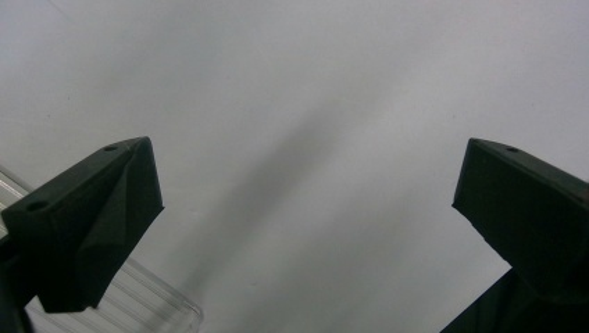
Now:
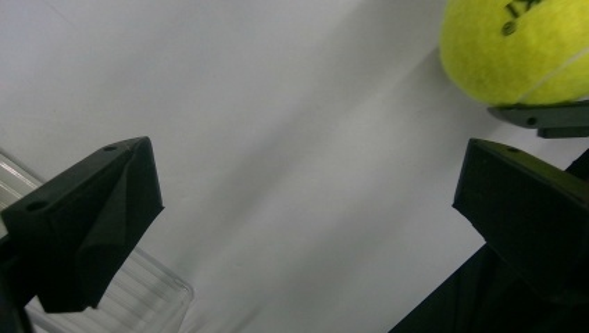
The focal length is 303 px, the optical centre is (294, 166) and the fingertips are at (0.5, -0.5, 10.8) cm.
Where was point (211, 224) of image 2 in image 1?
[222, 240]
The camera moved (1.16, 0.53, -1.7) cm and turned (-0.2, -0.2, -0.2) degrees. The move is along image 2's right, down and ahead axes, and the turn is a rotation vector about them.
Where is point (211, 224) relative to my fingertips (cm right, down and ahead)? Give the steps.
Match in image 1: (222, 240)
Lens distortion: small
Corrected for the turn = (222, 240) rotated by (0.2, 0.2, 0.2) degrees = (223, 239)
Shift in y = 239 - 224 = 15 px
Pixels from centre = 239 - 166 = 73 px
Depth = (focal length × move down - pixels from centre × move ahead) / shift = (303 × 0.53 - 73 × (-1.7)) / 15 = (160.59 - (-124.1)) / 15 = 284.69 / 15 = 19.0 cm
Right of the camera = (x - centre x) × depth / focal length = (211 - 294) × 19.0 / 303 = -5.2 cm
Down from the camera = (y - centre y) × depth / focal length = (224 - 166) × 19.0 / 303 = 3.6 cm
From the fingertips = (right, down, depth) - fingertips = (-5.2, 3.6, 19.0) - (0.5, -0.5, 10.8) = (-5.7, 4.1, 8.2) cm
Is that point where the fingertips would close? no
